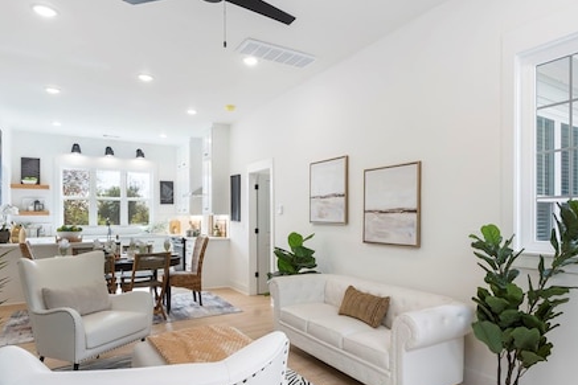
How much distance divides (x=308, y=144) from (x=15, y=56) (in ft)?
10.8

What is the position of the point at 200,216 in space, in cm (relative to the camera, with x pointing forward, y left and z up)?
(866, 187, -54)

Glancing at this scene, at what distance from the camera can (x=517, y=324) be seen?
2.06 meters

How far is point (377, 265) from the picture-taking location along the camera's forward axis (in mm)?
3746

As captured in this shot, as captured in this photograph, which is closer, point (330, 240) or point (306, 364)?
point (306, 364)

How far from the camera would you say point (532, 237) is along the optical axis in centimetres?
246

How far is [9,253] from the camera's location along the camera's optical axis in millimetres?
6016

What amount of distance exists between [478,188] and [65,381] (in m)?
2.67

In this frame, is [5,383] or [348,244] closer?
[5,383]

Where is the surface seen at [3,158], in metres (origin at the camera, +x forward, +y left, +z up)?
(7.47, 4.91, 0.56)

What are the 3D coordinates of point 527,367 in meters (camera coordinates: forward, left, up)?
(1.98, -1.35, -0.99)

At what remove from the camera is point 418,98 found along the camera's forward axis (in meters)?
3.36

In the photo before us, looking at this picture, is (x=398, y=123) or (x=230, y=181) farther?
(x=230, y=181)

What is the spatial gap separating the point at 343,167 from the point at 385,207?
85 centimetres

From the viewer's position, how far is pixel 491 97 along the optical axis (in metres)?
2.70

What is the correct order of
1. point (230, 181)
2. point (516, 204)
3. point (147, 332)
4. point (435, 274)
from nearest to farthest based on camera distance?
point (516, 204)
point (435, 274)
point (147, 332)
point (230, 181)

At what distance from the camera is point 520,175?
252 cm

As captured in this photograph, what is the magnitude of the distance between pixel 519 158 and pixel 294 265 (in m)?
2.62

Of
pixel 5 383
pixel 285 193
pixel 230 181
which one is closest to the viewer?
pixel 5 383

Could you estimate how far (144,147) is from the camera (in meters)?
9.75

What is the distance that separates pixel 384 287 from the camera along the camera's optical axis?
329 cm

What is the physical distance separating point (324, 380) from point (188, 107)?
191 inches

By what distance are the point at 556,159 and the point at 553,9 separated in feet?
3.13
